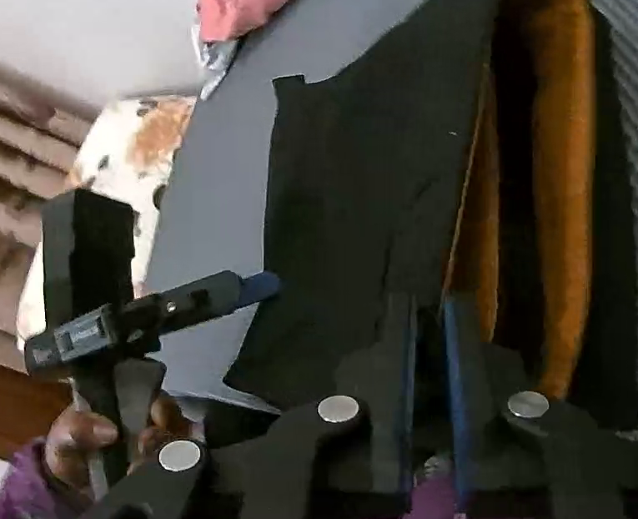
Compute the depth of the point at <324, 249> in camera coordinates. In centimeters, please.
About 30.1 centimeters
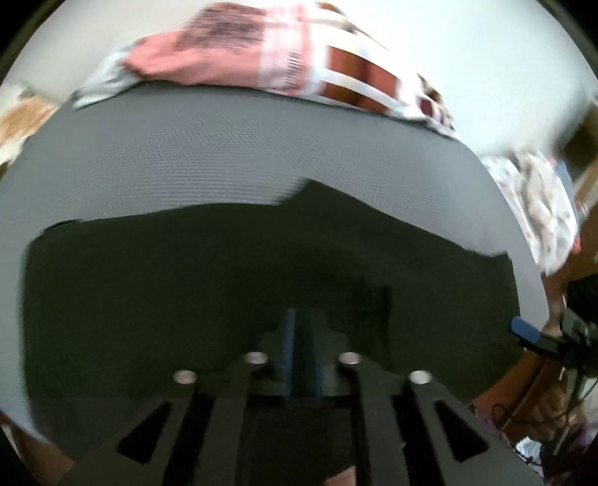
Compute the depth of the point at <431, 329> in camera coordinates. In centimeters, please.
About 17.2 centimeters
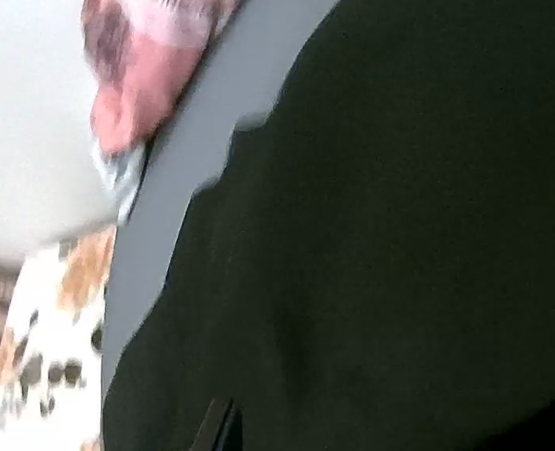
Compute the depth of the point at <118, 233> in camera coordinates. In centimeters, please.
About 82.3 centimeters
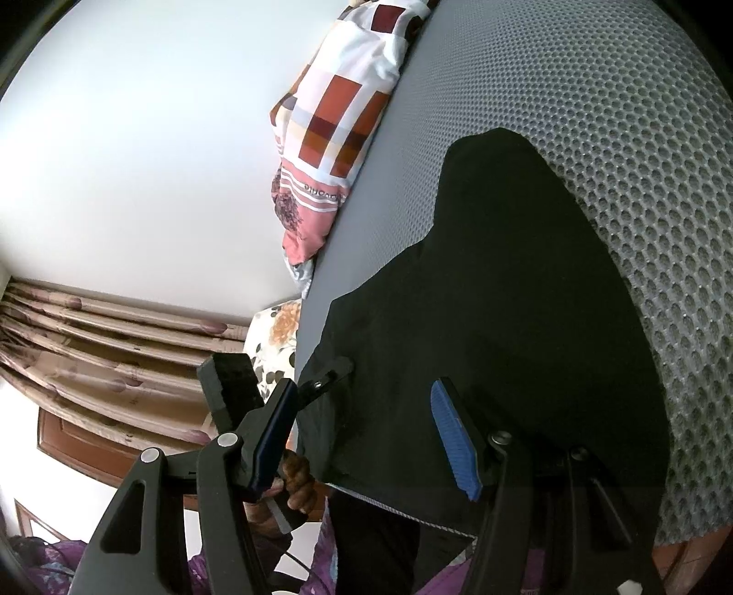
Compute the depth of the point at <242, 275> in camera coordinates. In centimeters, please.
About 103.3 centimeters
